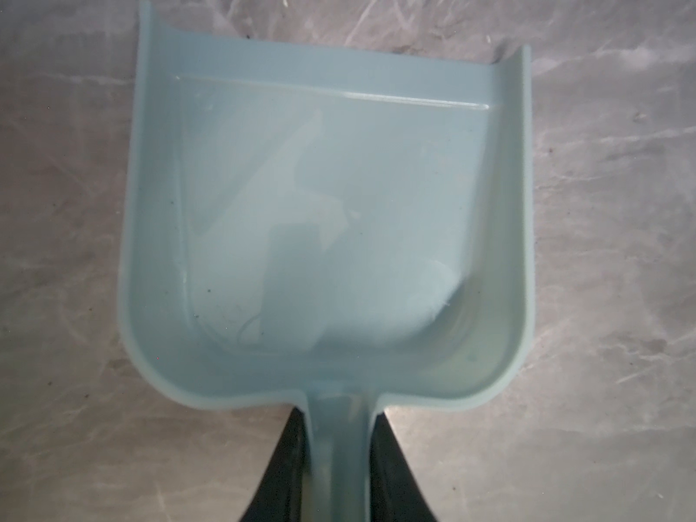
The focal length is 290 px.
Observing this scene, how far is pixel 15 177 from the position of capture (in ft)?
0.316

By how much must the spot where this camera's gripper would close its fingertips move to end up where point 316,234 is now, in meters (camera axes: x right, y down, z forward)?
(-0.007, -0.058, 0.011)

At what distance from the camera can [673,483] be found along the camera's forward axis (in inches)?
5.53

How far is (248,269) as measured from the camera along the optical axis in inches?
4.06

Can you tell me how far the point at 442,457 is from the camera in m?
0.126

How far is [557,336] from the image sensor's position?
0.417 ft

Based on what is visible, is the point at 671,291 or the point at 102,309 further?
the point at 671,291

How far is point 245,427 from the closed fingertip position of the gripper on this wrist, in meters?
0.042

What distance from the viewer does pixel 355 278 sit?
4.25 inches

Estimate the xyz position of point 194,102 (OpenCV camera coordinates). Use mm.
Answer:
(-54, -52, 99)

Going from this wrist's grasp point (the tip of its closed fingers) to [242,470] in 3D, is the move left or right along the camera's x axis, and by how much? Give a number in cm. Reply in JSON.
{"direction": "left", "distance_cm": 3.7}

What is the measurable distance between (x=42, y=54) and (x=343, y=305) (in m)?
0.131

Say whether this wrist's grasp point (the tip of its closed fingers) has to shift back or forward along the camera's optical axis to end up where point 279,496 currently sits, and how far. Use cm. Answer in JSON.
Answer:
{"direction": "back", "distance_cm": 2.9}

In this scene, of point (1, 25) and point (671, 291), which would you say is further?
point (671, 291)

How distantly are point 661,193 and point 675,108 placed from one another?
32 millimetres

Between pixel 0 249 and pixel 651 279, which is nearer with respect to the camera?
pixel 0 249

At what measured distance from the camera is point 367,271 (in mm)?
109

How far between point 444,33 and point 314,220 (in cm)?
8.2

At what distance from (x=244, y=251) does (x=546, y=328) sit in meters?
0.126

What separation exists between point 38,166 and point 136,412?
0.293 feet

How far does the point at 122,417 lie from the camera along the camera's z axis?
0.354 feet

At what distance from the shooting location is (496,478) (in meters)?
0.130

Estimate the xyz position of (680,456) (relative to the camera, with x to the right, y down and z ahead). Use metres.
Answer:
(0.149, 0.082, 0.140)

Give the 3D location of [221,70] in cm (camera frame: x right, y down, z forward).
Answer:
(-4.5, -6.2, 10.0)

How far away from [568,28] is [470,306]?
0.357 feet
